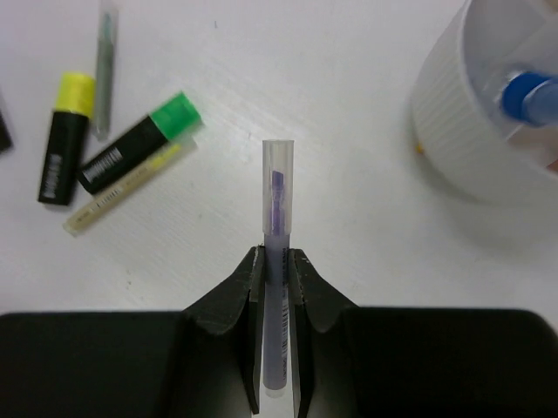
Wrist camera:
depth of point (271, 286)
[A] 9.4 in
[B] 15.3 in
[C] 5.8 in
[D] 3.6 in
C
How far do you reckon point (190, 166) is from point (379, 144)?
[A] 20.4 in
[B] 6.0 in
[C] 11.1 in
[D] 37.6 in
B
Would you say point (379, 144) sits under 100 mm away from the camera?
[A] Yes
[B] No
B
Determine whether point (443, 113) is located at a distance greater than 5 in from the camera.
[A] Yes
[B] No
A
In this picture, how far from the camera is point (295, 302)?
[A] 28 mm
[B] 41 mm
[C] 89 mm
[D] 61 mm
C
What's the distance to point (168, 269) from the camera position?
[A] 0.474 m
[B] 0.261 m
B
